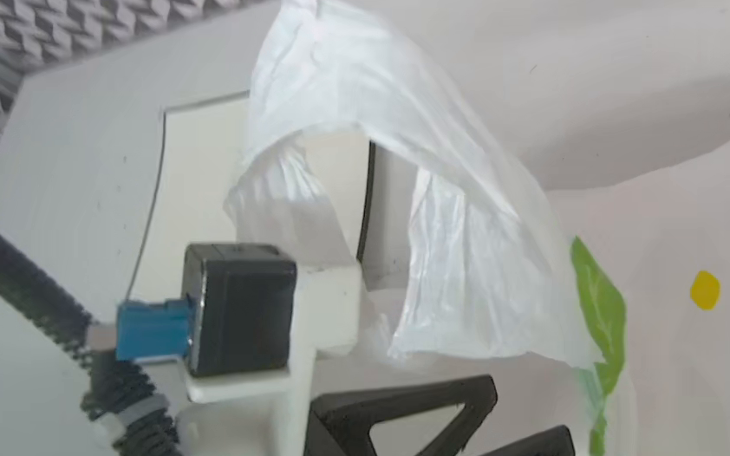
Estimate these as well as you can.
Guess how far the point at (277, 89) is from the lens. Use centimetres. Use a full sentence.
From the lens, the point at (277, 89) is about 19.6 centimetres away.
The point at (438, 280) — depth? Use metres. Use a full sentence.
The distance from the camera to the point at (438, 280) is 0.190 metres.
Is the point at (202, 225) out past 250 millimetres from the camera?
yes
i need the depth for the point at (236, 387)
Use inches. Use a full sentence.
The point at (236, 387) appears at a camera distance of 6.8 inches.
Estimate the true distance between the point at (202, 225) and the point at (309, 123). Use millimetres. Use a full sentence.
As the crow flies, the point at (202, 225) to the point at (309, 123) is 370 millimetres.
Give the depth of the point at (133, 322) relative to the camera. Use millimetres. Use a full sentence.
The camera sees the point at (133, 322) at a depth of 170 millimetres.
